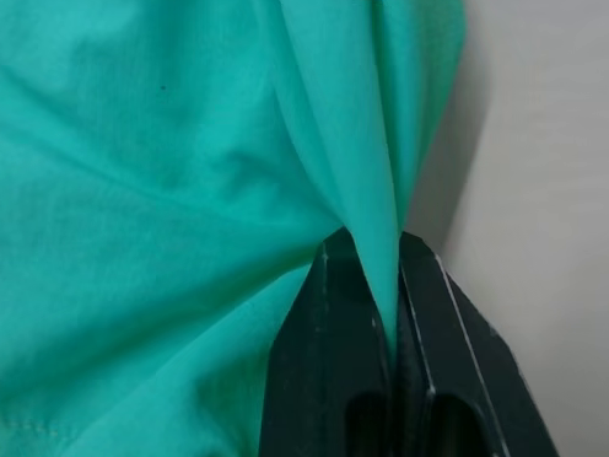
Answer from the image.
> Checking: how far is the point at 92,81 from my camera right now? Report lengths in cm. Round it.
Close to 10 cm.
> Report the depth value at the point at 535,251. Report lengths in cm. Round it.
The depth is 11 cm.
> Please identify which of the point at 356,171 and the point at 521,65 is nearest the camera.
Closer: the point at 356,171
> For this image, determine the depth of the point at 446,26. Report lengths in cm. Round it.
10 cm, roughly.
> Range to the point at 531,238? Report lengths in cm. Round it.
11 cm or so.
